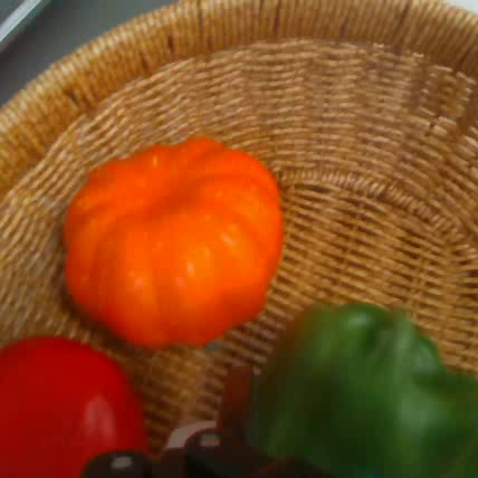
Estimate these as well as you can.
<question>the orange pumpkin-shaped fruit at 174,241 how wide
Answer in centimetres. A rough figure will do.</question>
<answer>7 cm</answer>
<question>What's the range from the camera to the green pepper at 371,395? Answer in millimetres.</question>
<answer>191 mm</answer>
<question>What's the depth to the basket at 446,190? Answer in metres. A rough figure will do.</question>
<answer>0.28 m</answer>
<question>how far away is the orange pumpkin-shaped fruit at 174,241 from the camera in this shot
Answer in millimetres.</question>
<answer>214 mm</answer>
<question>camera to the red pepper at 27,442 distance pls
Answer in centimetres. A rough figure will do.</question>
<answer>20 cm</answer>
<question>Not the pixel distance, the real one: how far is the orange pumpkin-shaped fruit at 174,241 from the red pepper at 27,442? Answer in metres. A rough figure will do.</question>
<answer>0.07 m</answer>
